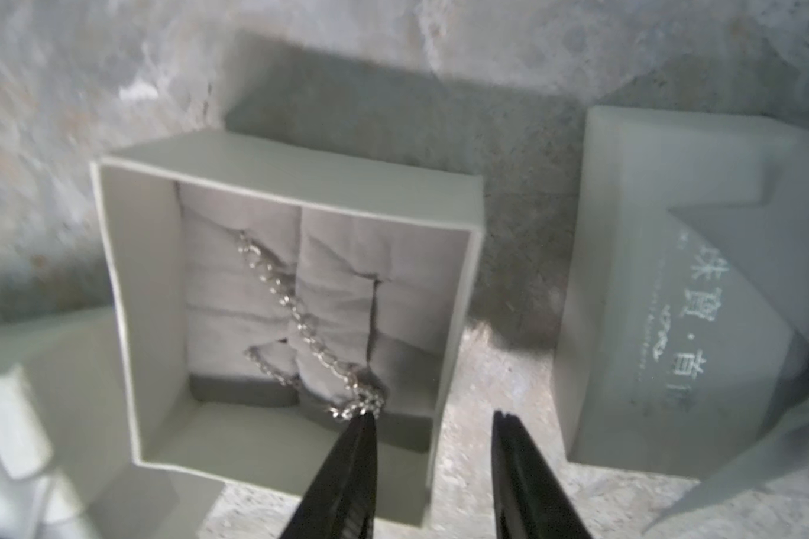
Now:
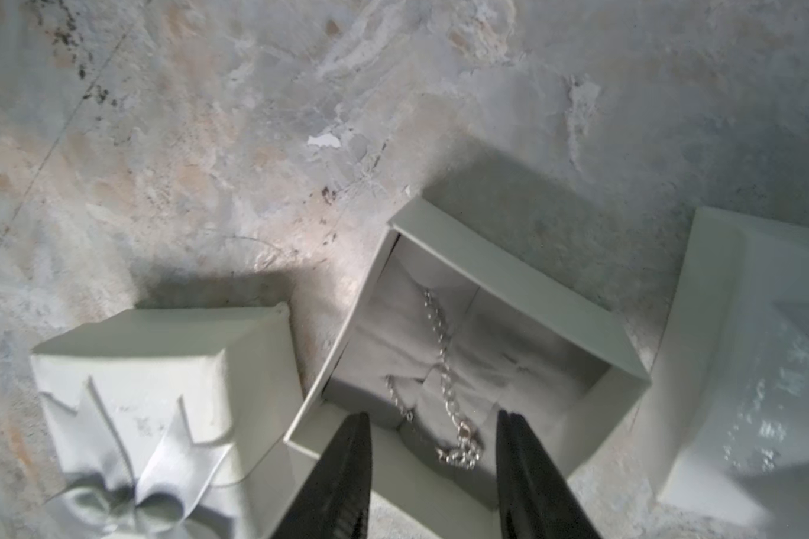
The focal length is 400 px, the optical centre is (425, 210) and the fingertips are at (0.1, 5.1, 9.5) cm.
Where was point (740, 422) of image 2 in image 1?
[646, 360]
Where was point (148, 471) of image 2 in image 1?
out of view
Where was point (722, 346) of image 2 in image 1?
[616, 271]
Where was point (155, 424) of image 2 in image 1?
out of view
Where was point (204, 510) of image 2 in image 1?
out of view
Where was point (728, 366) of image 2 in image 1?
[625, 295]
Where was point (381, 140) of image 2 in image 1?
[205, 81]
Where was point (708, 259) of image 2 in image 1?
[600, 169]
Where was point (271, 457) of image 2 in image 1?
[125, 480]
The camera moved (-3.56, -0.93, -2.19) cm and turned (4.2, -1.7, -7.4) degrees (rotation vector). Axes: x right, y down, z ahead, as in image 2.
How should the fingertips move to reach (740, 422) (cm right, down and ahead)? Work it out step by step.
Same point in image 1: (646, 360)
Lens distortion: small
Corrected for the turn = (646, 360) rotated by (-4.2, 1.7, 7.4) degrees = (645, 427)
Disparity in x = 645 − 740 = -95 px
Pixels from centre = 645 − 425 = 220 px
Depth = (focal length × move right − pixels from centre × move ahead) ÷ disparity = (400 × (-3.56) − 220 × (-2.19)) ÷ (-95) = (-1424 − (-481.8)) ÷ (-95) = -942.2 ÷ (-95) = 9.9 cm
Right of the camera ≈ 7.8 cm
Down from the camera ≈ 4.9 cm
Offset = (right, down, depth) − fingertips = (7.8, 4.9, 9.9) − (0.1, 5.1, 9.5) = (7.7, -0.2, 0.4) cm
If I closed now, would that point be between the fingertips? no
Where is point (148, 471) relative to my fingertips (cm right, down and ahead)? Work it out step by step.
Same point in image 1: out of view, so can't triangulate
Depth by eye ≈ 11.9 cm
Right of the camera ≈ -8.3 cm
Down from the camera ≈ 7.3 cm
Offset = (right, down, depth) − fingertips = (-8.3, 7.3, 11.9) − (0.1, 5.1, 9.5) = (-8.4, 2.2, 2.4) cm
If I closed now, would that point be between the fingertips? no
